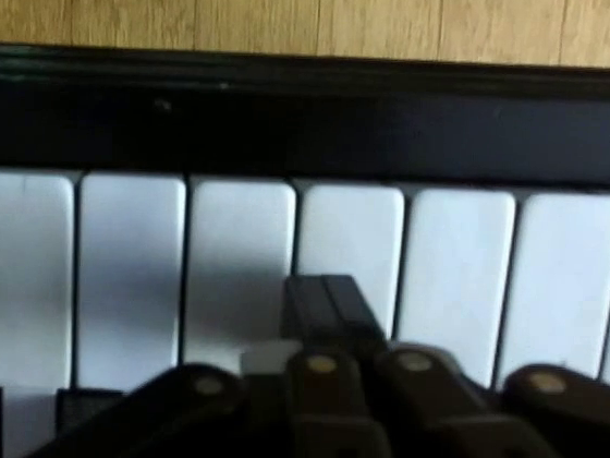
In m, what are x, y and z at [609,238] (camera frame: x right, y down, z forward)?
(0.064, 0.002, 0.186)

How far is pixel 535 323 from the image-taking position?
0.187 m

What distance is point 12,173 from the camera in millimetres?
161

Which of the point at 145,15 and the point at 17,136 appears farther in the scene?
the point at 145,15

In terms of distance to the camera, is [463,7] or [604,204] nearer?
[604,204]

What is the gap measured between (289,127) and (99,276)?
5.5 centimetres

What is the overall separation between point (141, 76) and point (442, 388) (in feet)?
0.324

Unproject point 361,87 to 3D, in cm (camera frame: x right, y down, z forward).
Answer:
(1.2, -3.2, 18.9)

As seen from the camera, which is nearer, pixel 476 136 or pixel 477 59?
pixel 476 136

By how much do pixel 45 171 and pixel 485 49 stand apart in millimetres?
844

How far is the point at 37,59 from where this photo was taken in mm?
185

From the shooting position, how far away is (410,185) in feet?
0.596

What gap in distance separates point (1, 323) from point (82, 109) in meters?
0.051

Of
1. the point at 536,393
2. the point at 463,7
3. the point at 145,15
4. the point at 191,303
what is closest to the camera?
the point at 536,393

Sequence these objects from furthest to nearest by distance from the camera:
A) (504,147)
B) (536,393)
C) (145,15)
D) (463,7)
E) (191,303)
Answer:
(463,7) > (145,15) > (504,147) > (191,303) > (536,393)

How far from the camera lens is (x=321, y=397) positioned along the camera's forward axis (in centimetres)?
12.0

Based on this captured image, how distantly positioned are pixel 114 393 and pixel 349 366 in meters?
0.067

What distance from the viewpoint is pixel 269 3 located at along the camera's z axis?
89.7 cm

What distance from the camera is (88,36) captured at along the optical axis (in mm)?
866

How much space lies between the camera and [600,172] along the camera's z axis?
0.199 m

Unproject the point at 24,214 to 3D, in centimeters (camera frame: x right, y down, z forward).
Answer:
(-5.9, -0.3, 16.3)

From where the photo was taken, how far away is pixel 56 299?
0.167 m

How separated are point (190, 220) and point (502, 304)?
7.1 centimetres
